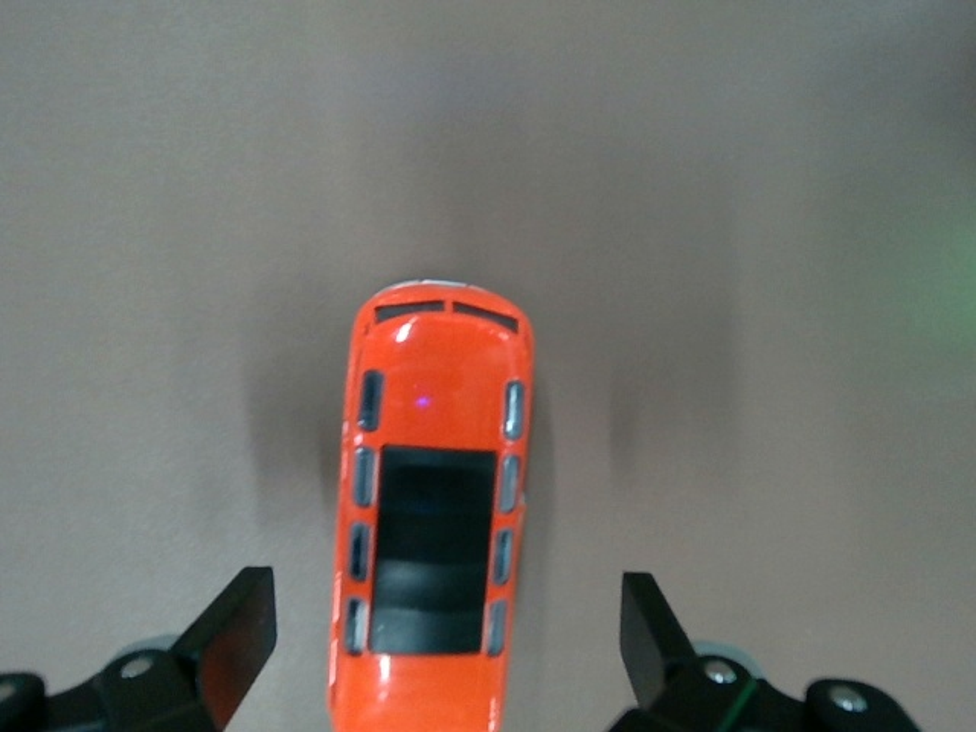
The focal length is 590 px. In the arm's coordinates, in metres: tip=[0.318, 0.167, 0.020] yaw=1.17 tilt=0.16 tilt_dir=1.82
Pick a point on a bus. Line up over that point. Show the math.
Bus: at (433, 525)
Going straight down, the gripper lands at: (452, 583)
Error right in the image ≈ -0.005 m
Error up in the image ≈ 0.017 m
Image right, in the arm's axes = (cos(yaw), sin(yaw)) = (cos(1.17), sin(1.17)) = (0.390, 0.921)
Image up, in the arm's axes = (-sin(yaw), cos(yaw)) = (-0.921, 0.390)
Move = error right * image right + error up * image up = -0.005 * (0.390, 0.921) + 0.017 * (-0.921, 0.390) = (-0.018, 0.002) m
Target = tip + move = (0.318, 0.167) + (-0.018, 0.002) = (0.300, 0.169) m
Distance to move = sqrt((-0.018)^2 + 0.002^2) = 0.018 m
Lined up already (within 0.02 m)? 0.018 < 0.02, so yes
